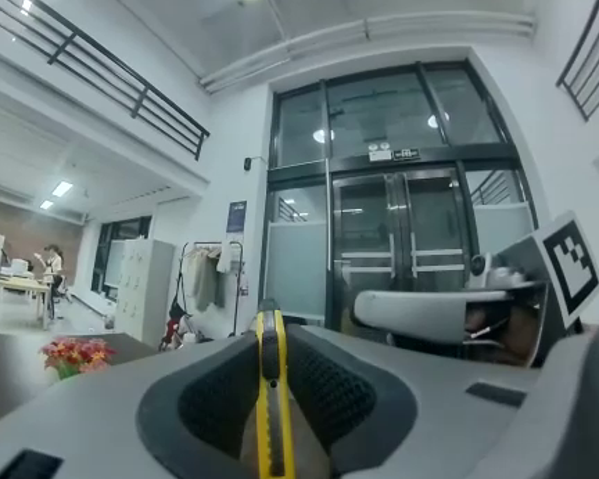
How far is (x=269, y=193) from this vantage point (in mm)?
3044

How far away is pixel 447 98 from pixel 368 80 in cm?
130.3

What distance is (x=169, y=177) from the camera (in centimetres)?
242.6

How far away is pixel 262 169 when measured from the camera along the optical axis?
2.921m

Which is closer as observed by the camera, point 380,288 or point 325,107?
point 380,288

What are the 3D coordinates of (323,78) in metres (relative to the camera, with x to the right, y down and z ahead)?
(0.503, -2.806, 3.111)

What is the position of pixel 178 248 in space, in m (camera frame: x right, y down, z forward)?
(-1.921, 0.159, 2.987)

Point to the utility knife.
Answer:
(272, 418)

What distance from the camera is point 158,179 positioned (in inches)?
94.34

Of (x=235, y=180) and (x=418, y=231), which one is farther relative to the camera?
(x=235, y=180)

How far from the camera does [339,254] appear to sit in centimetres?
254.9

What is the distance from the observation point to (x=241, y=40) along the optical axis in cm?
275.7

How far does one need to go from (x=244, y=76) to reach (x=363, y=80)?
2079 millimetres

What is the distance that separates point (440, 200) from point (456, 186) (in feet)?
0.989

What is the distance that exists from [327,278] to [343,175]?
4.503 feet

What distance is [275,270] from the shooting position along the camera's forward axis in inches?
109.39

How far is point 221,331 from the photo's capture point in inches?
92.80

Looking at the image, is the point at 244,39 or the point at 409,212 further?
the point at 244,39
